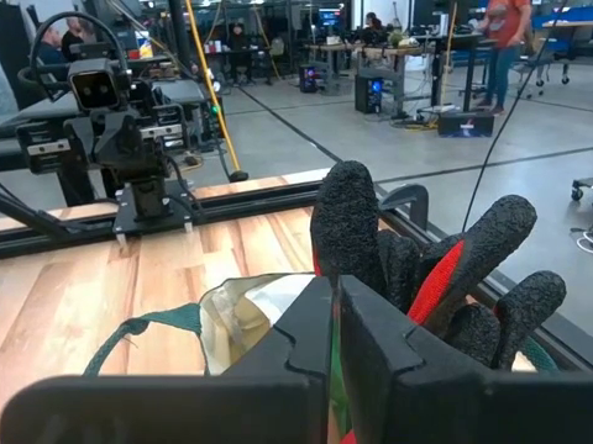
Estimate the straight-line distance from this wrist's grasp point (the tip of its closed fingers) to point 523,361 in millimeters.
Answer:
354

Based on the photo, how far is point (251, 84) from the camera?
6712 millimetres

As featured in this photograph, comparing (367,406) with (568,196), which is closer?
(367,406)

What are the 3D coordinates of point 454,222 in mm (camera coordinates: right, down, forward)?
(977, 4, 2475)

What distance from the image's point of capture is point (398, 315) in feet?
0.259

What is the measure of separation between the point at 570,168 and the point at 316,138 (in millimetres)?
2351

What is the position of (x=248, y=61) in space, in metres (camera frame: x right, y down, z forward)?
(-0.771, -2.602, 6.442)

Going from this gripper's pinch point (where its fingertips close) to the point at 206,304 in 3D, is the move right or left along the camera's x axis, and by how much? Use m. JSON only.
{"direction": "left", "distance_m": 0.068}

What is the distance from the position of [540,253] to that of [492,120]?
233.5 cm

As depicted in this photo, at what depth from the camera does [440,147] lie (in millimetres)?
3839

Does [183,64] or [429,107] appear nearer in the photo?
[183,64]

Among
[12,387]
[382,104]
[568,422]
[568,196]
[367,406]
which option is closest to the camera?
[568,422]

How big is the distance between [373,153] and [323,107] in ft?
7.016

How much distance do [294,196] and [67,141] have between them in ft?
1.262

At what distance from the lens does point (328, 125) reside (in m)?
4.848

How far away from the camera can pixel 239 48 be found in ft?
20.770

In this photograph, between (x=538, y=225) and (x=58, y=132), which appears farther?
(x=538, y=225)

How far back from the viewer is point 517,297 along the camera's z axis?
179 millimetres

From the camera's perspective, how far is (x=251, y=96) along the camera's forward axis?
252.61 inches

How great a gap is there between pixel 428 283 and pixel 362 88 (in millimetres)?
5358

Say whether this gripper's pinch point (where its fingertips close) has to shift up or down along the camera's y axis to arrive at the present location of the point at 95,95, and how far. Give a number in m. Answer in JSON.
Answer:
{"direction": "up", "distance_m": 0.165}

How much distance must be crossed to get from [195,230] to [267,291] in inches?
17.44

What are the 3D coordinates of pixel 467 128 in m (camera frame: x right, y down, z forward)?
(1.750, -0.956, 4.078)

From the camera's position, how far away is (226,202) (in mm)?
737

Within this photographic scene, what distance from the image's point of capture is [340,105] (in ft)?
18.790

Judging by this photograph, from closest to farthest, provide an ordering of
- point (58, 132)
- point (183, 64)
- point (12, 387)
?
point (12, 387)
point (58, 132)
point (183, 64)

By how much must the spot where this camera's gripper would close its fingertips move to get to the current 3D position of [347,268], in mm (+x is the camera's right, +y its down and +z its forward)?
(13, 2, 72)
